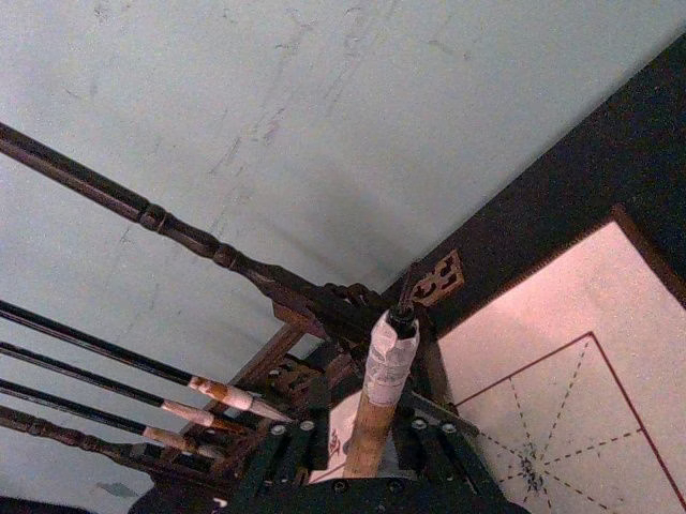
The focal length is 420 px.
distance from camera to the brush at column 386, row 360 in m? I'd estimate 0.140 m.
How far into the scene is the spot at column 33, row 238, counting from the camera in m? 0.369 m or so.
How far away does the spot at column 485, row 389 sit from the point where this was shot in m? Somewhere near 0.248 m.
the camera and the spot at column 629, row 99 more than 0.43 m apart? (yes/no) No.
